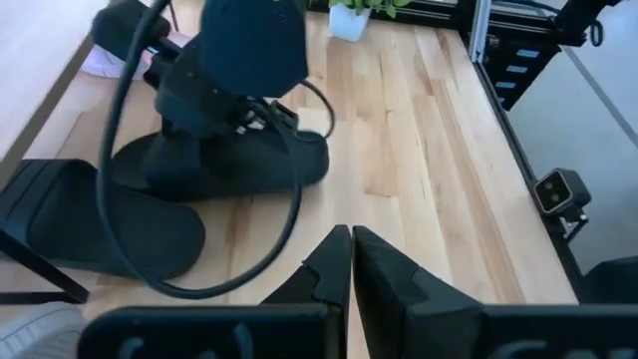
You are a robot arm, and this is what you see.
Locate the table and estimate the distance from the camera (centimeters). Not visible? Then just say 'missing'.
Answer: [339, 189], 39.5cm
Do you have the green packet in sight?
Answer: No.
